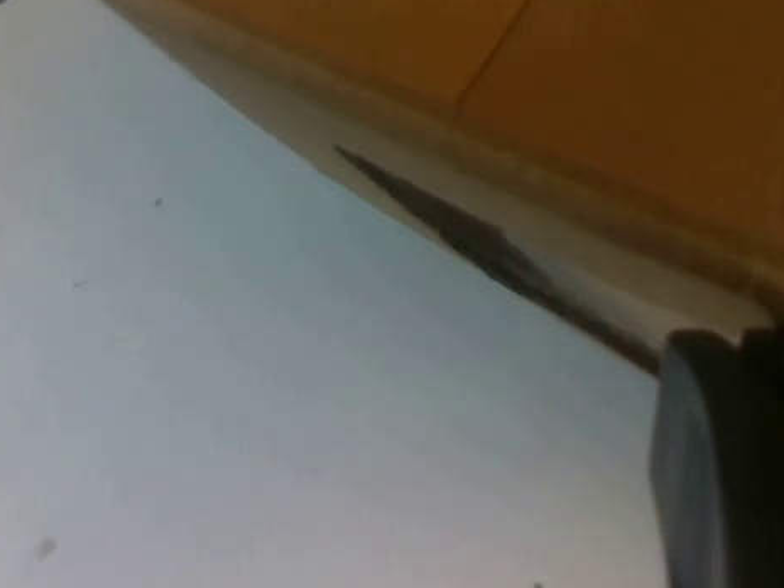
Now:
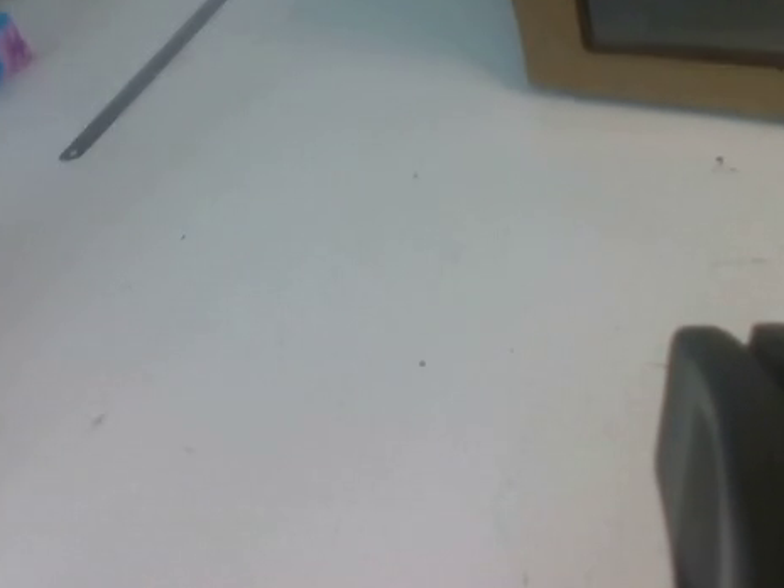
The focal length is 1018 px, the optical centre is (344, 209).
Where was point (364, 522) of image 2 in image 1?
out of view
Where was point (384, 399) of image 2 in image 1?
out of view
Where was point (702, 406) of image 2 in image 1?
on the gripper
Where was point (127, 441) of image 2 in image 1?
out of view
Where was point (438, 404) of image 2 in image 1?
out of view
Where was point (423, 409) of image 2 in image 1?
out of view
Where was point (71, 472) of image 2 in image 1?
out of view
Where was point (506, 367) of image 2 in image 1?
out of view
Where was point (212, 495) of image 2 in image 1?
out of view
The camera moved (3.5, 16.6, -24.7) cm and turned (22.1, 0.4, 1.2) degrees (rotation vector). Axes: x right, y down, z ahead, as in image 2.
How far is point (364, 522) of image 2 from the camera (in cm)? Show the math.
Same point in image 1: out of view, so can't triangulate
Estimated depth ≈ 42.9 cm
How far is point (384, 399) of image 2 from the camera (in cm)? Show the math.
Same point in image 1: out of view, so can't triangulate
Estimated depth ≈ 47.6 cm
